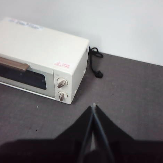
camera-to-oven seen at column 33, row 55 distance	51.6 cm
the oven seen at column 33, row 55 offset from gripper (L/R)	left: 20.0 cm
